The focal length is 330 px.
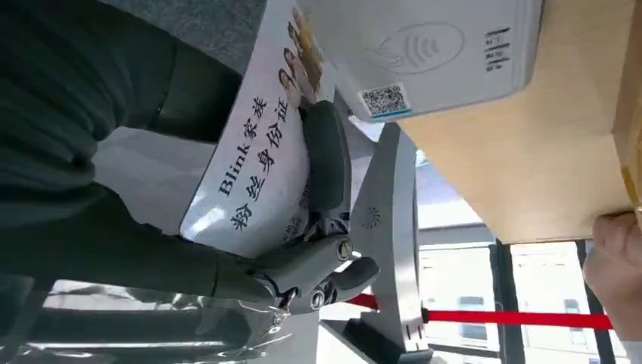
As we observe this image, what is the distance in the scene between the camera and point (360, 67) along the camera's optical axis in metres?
0.133

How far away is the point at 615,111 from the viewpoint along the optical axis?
195mm

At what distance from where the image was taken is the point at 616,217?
378 mm

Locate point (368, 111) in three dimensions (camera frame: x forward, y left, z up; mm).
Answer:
(157, -22, 35)

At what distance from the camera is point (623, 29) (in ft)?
0.461

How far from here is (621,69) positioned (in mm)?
162

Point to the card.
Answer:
[260, 145]

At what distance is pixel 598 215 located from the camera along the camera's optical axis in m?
0.387

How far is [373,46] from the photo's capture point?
12.3 centimetres

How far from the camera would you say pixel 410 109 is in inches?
6.05
